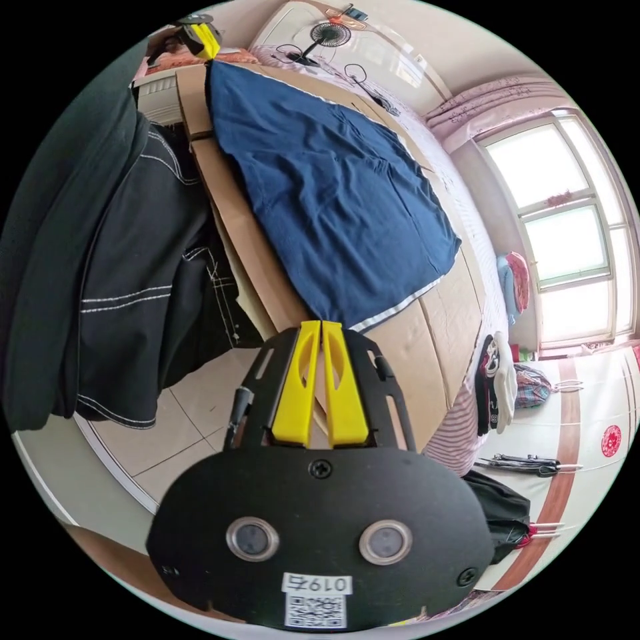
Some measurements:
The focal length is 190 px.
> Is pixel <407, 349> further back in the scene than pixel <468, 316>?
No
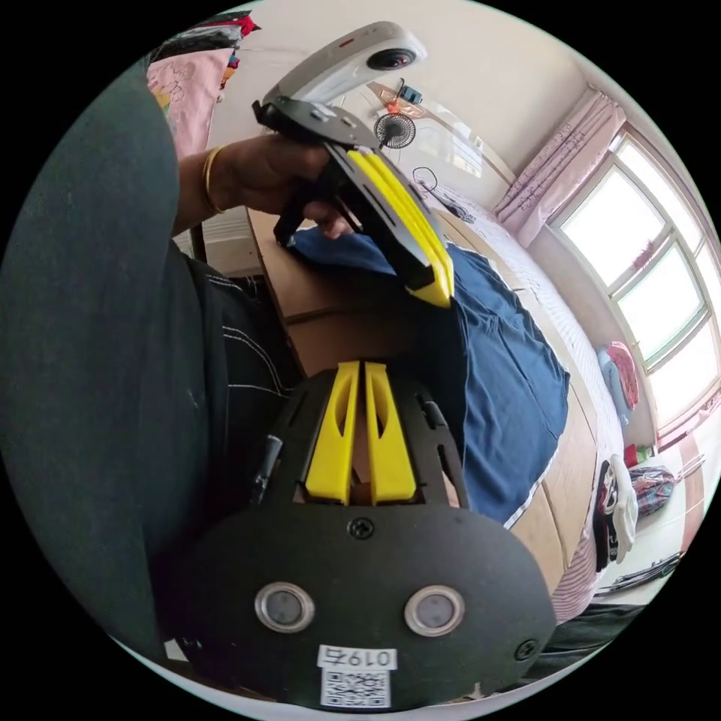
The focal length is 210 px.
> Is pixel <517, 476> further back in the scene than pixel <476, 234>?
No
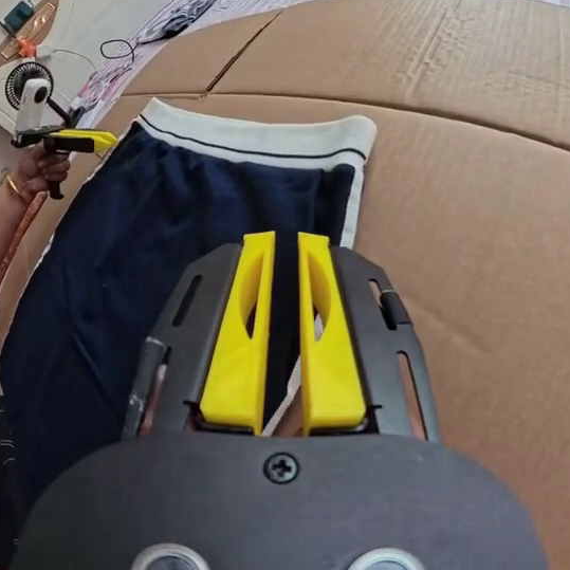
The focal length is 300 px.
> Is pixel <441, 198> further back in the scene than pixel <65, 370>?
No
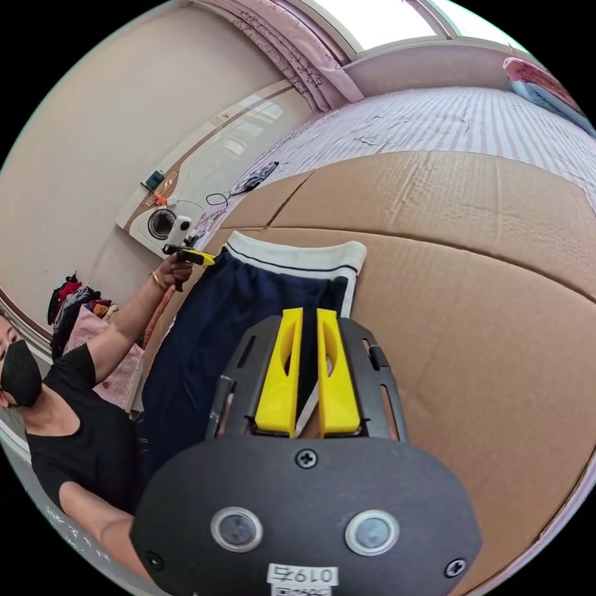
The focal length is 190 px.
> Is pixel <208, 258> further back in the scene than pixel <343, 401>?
Yes
